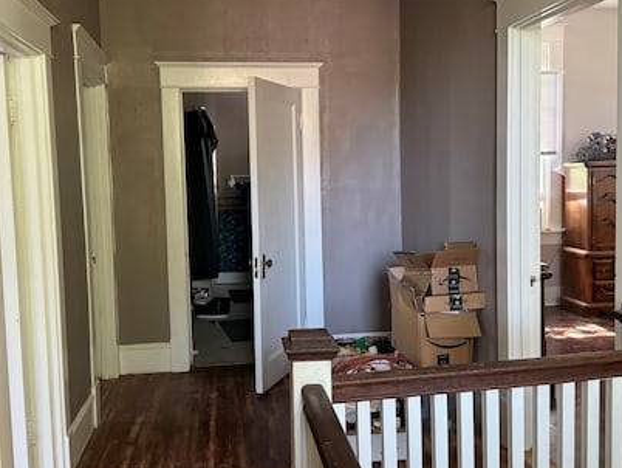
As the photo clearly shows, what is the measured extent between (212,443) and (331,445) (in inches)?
81.8

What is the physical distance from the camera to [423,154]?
13.5 ft

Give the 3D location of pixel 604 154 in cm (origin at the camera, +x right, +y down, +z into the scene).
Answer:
(269, -74, 573)

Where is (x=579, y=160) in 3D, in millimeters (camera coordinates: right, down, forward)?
(2567, -707, 5959)

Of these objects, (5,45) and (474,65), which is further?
(474,65)

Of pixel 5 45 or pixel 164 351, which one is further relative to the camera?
pixel 164 351

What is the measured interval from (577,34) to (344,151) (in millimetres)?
3072

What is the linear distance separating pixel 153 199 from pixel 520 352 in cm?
263

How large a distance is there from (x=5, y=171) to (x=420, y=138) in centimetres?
260

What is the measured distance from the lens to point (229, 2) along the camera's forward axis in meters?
4.30

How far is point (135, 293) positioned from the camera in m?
4.40

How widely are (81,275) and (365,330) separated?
2.22m

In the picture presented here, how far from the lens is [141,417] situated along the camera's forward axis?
3647mm

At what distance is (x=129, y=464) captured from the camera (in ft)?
10.1

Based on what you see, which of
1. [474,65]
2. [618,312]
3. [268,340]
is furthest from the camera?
[268,340]

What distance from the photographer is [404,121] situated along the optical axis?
449 cm

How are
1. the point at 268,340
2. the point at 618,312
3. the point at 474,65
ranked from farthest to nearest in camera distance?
the point at 268,340 > the point at 474,65 > the point at 618,312

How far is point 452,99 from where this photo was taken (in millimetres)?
3590

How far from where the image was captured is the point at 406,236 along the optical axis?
14.9 feet

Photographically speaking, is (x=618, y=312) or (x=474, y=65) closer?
(x=618, y=312)

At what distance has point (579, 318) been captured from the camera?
18.5 feet

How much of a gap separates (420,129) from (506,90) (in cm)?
124

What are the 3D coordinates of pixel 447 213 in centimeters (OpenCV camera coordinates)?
(82, -13, 373)
